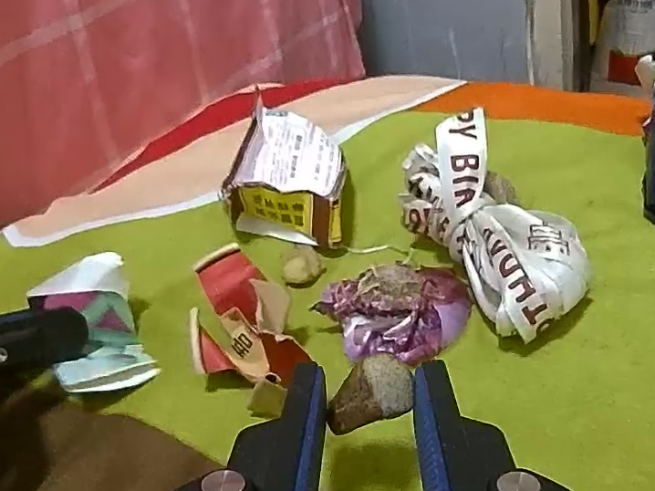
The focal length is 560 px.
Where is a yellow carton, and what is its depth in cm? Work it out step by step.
Location: (289, 191)
Edge pixels: (233, 162), (343, 187)
Span in pixels = √((343 − 233)² + (187 − 162)²) = 113 px
Real span ≈ 5.1 cm
Depth = focal length × real span / span in pixels = 560 × 5.1 / 113 = 25.3 cm
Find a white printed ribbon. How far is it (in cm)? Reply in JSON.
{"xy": [494, 236], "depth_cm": 18.4}
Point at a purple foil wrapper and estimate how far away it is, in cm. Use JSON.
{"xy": [399, 318], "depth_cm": 18.3}
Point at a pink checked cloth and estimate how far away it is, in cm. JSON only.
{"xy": [29, 17], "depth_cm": 27.7}
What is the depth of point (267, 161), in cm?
24.9
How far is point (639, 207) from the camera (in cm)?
21.3
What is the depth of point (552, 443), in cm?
13.8
